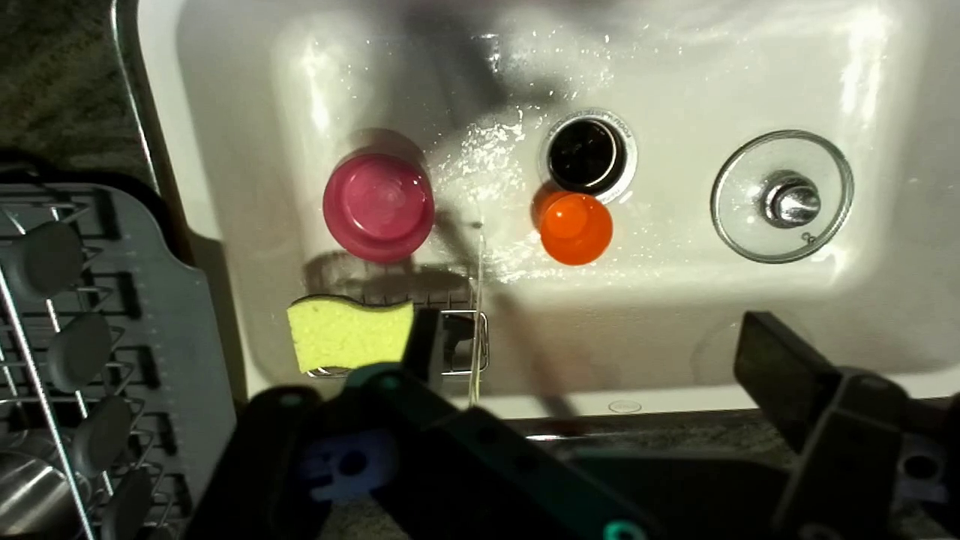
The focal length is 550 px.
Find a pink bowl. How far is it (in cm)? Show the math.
Location: (378, 196)
Endpoints: (328, 182), (428, 232)
Size in pixels = √((428 − 328)² + (232 − 182)²) = 112 px
Actual size ≈ 12.2 cm
Distance = focal length × actual size / size in pixels = 550 × 12.2 / 112 = 59.9 cm
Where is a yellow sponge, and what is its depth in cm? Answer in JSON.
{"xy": [351, 334], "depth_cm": 51.3}
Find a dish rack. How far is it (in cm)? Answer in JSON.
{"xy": [124, 295], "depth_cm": 41.2}
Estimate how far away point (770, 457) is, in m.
0.497
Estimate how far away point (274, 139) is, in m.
0.552
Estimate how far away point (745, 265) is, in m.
0.668
